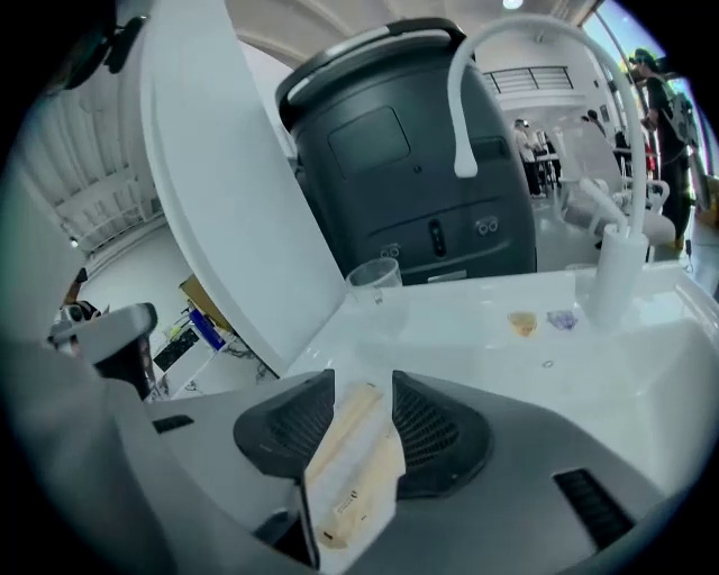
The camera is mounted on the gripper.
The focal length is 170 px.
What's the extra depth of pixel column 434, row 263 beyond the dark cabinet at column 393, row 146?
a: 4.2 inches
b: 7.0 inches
a: 4.2 inches
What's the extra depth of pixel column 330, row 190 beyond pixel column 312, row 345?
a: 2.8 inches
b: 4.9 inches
a: 2.8 inches
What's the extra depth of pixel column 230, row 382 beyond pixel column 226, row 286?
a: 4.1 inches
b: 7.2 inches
b: 7.2 inches
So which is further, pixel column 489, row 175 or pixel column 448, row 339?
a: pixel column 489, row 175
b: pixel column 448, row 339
a: pixel column 489, row 175
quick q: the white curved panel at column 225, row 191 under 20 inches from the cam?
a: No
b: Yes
b: Yes
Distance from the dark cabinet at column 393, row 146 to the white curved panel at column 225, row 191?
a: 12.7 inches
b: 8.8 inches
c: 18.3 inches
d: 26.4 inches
a: 12.7 inches
